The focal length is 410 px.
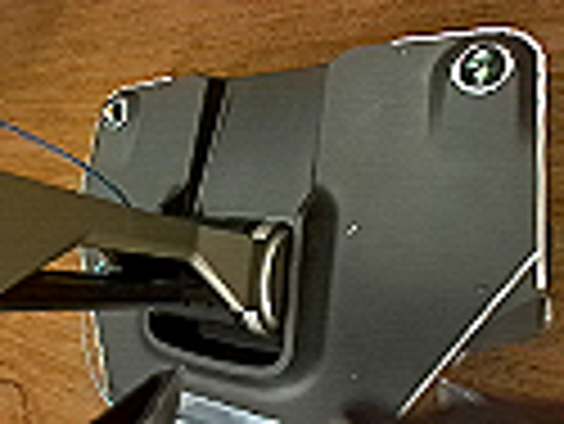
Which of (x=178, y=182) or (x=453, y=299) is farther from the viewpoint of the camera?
(x=178, y=182)

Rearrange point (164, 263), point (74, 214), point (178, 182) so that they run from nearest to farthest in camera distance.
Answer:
1. point (74, 214)
2. point (164, 263)
3. point (178, 182)

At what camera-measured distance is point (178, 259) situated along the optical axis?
356 mm

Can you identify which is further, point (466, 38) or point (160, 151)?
point (160, 151)

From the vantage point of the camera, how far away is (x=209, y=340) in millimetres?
552

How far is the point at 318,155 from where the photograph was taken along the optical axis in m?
0.50

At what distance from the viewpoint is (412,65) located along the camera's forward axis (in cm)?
48.6

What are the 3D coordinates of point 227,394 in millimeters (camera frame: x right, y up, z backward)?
(-63, -213, -471)

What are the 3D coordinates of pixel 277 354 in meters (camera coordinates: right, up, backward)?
(-0.006, -0.164, -0.472)

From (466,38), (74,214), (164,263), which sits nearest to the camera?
(74,214)

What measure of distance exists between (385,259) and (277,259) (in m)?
0.12

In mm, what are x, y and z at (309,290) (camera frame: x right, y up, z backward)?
(30, -89, -463)

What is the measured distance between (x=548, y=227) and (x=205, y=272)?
1.130ft

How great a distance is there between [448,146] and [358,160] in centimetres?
9.5

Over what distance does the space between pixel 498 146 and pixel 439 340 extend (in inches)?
8.06

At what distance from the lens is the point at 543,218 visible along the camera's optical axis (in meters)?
0.40

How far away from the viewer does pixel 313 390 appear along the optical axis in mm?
439

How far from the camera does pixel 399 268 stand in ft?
1.45

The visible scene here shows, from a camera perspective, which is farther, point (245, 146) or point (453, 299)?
point (245, 146)

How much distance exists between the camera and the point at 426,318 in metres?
0.42

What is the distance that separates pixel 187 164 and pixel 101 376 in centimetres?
35.8

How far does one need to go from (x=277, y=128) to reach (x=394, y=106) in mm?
169

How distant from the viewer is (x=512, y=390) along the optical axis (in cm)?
52.3
